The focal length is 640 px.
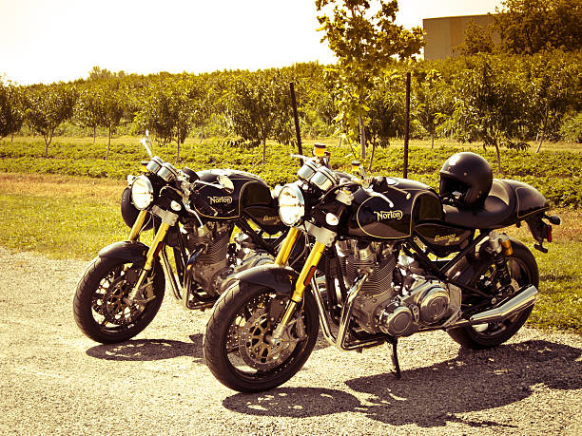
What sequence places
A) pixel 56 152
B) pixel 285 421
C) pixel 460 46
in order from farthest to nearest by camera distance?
1. pixel 460 46
2. pixel 56 152
3. pixel 285 421

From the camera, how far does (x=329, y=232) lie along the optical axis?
4.57 m

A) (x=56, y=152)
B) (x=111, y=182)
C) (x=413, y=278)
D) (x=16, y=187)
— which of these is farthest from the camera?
(x=56, y=152)

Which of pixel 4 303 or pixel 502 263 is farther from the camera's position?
pixel 4 303

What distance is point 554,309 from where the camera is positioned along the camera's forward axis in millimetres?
6641

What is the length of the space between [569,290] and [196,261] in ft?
14.3

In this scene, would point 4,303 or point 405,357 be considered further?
point 4,303

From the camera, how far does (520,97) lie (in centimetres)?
2786

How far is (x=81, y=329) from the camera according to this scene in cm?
578

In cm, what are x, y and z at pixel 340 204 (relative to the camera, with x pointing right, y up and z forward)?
(36, 10, 464)

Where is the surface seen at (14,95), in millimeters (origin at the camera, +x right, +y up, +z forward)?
(-22000, 9769, 51188)

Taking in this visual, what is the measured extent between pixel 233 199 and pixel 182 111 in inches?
1449

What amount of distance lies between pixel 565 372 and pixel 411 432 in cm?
168

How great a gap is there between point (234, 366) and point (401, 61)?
8.43 metres

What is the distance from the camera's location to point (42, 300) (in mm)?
7582

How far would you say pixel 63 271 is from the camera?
926 cm

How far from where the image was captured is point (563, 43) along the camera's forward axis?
63844 mm

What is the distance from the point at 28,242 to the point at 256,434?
28.9ft

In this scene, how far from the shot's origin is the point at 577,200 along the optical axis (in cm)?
1830

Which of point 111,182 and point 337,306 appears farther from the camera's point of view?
point 111,182

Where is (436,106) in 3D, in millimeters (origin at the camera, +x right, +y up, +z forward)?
(8799, 6751, 39000)

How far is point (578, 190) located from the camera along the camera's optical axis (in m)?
19.4

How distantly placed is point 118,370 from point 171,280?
95 centimetres
